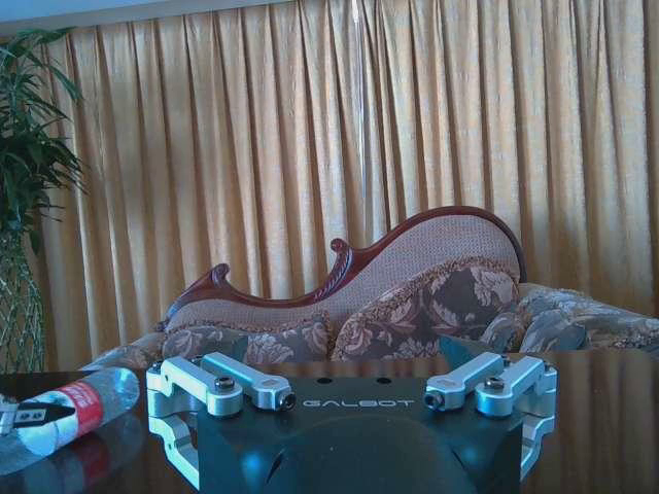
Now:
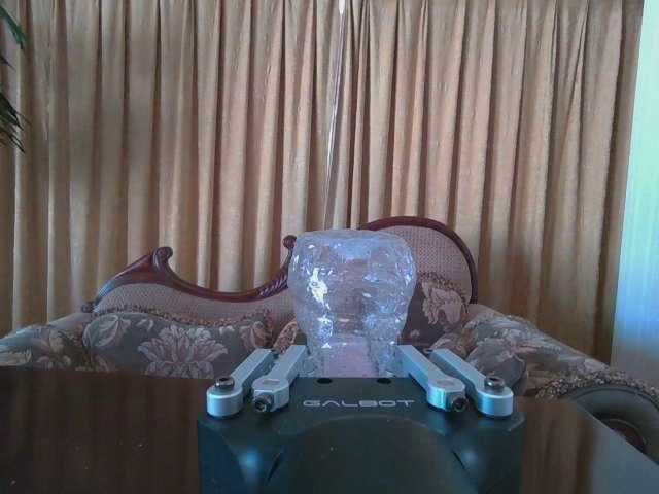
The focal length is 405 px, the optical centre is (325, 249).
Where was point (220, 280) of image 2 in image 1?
[273, 290]
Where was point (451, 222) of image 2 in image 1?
[489, 207]
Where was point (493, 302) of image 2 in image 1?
[543, 279]
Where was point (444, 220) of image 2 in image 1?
[482, 206]
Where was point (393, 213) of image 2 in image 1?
[431, 205]
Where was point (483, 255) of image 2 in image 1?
[526, 235]
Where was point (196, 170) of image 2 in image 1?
[238, 189]
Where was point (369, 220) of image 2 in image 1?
[408, 216]
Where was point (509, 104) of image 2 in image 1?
[533, 83]
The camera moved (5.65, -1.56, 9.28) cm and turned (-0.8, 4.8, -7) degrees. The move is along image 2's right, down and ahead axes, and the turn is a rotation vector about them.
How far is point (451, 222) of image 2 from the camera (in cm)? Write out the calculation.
Match in image 1: (489, 207)
Lens distortion: small
Corrected for the turn = (489, 207) rotated by (0.8, -4.8, 7) degrees = (455, 220)
Shift in x = 455 - 451 = 4 px, too small to triangulate
Depth ~ 230.5 cm
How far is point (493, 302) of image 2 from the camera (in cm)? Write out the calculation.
Match in image 1: (543, 279)
Lens distortion: small
Corrected for the turn = (543, 279) rotated by (0.8, -4.8, 7) degrees = (496, 296)
Shift in y = 296 - 302 = -6 px, too small to triangulate
Depth ~ 230.2 cm
